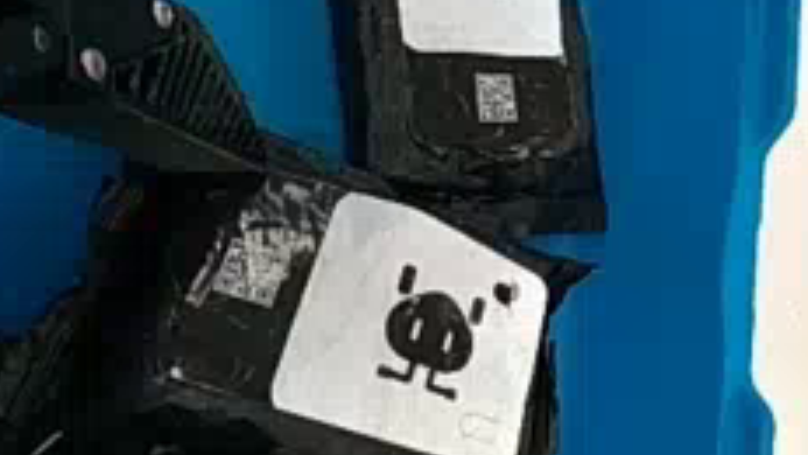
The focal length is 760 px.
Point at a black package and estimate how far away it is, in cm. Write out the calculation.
Position in the image: (379, 376)
Edge pixels: (93, 279), (553, 398)
Size in pixels = sqrt((553 - 93)^2 + (398 - 279)^2) = 475 px
Real size ≈ 11.9 cm
Depth = focal length * real size / size in pixels = 760 * 11.9 / 475 = 19.0 cm
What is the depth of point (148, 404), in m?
0.16
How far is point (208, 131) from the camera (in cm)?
15.4
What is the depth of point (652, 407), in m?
0.24
